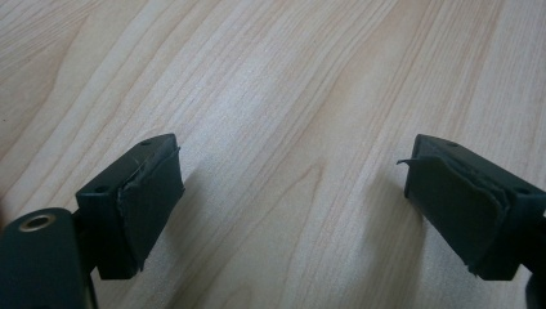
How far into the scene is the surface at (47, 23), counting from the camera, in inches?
5.3 in or so.
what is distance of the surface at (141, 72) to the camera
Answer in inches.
Around 4.9 in.
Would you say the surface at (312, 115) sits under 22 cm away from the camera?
Yes
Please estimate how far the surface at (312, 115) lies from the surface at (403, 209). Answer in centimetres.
Straight line: 4.9 cm.
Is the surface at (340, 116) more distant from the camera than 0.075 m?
Yes
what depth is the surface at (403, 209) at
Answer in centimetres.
The depth is 9.9 cm.
